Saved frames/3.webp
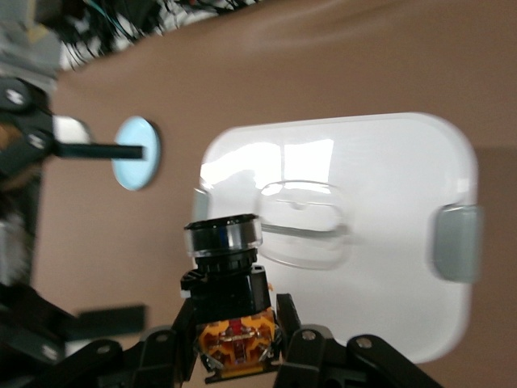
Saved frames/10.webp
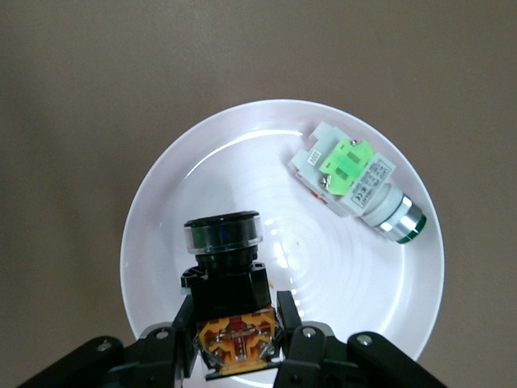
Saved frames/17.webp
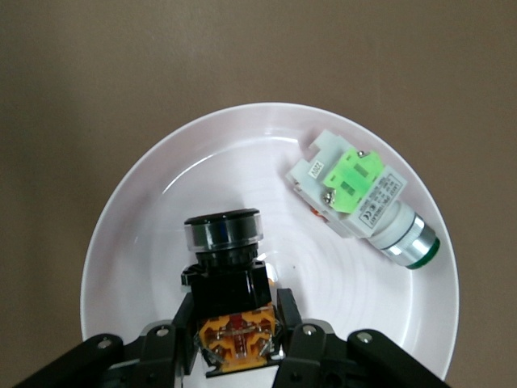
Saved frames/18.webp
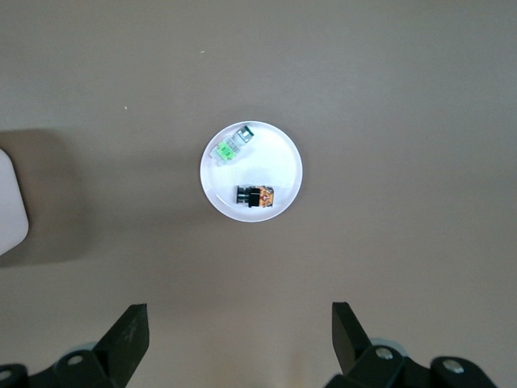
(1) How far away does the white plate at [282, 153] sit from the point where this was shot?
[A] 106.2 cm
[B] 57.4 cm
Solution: [B]
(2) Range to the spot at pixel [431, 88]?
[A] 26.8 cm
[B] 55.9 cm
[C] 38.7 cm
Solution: [B]
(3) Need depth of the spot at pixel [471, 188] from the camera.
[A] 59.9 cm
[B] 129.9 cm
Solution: [A]
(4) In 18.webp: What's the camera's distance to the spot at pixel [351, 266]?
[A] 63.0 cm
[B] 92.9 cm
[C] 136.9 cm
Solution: [A]
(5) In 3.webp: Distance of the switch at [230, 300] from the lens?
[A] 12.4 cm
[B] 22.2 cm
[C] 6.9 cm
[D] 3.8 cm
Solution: [A]
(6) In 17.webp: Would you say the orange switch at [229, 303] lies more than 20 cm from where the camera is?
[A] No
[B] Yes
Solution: [A]
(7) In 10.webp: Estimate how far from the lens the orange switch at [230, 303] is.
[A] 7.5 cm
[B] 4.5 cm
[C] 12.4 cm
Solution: [C]
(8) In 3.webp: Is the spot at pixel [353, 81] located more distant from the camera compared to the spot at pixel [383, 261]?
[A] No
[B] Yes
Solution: [B]
